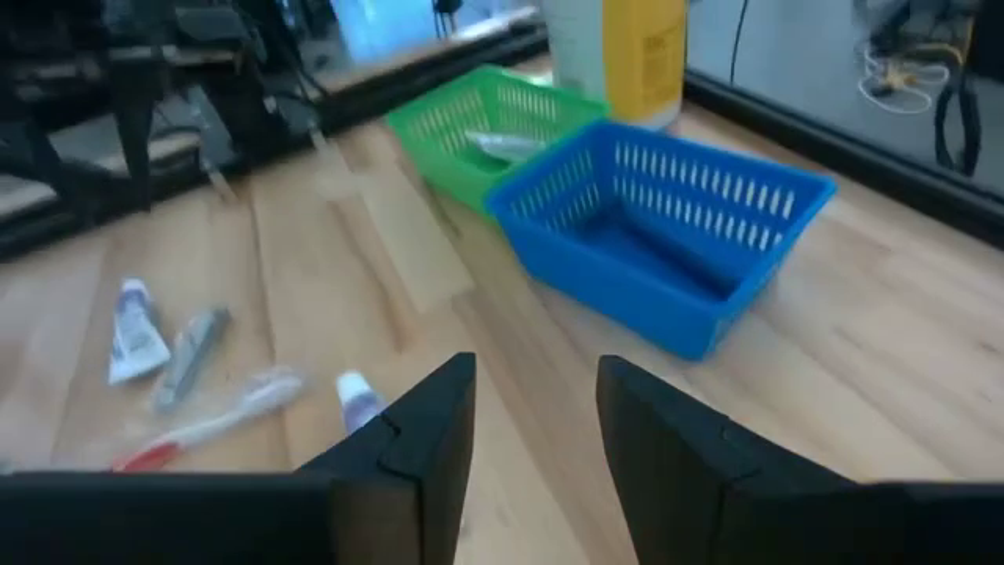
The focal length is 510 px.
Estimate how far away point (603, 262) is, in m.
0.24
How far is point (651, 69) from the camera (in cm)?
38.0
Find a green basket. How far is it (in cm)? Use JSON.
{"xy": [490, 102], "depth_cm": 45.1}
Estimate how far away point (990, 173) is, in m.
1.41
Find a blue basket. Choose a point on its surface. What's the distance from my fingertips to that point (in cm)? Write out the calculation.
Where the fingertips would meet: at (547, 372), depth ≈ 10.9 cm
Blue basket: at (653, 222), depth ≈ 33.7 cm
Ahead = object depth − fingertip depth = 33.7 − 10.9 = 22.8 cm
Right of the fingertips ≈ 9.3 cm
Down from the fingertips ≈ -6.1 cm
Distance = √(ahead² + right² + down²) = √(22.8² + 9.3² + (-6.1)²) = 25.4 cm
